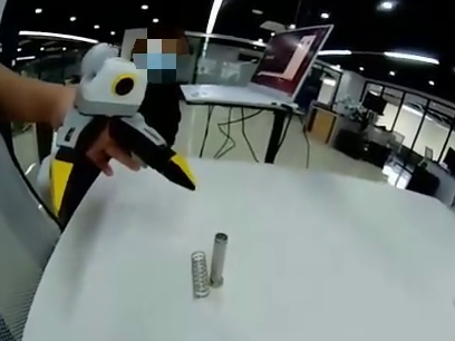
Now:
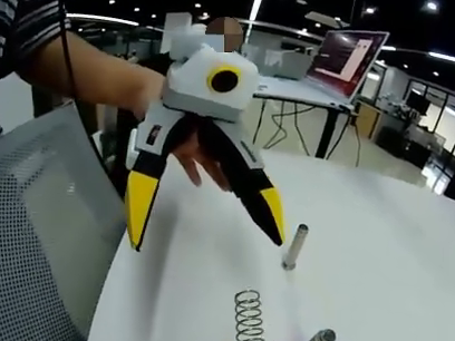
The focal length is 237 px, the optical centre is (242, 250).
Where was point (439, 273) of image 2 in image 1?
[405, 268]
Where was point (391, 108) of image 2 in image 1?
[348, 111]
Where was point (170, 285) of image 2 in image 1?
[89, 309]
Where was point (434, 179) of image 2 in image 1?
[395, 177]
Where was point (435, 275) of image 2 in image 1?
[400, 271]
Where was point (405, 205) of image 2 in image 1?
[360, 201]
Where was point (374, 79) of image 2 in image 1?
[330, 85]
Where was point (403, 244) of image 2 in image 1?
[359, 242]
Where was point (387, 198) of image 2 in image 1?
[340, 196]
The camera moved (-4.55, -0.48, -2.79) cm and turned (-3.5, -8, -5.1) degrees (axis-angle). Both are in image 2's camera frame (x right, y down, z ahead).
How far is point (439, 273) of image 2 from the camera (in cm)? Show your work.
Same point in image 1: (405, 268)
Lens distortion: too large to triangulate
Estimated depth ≈ 30.8 cm
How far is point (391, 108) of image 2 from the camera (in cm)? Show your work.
Same point in image 1: (348, 111)
Lens distortion: too large to triangulate
Estimated depth ≈ 319.9 cm
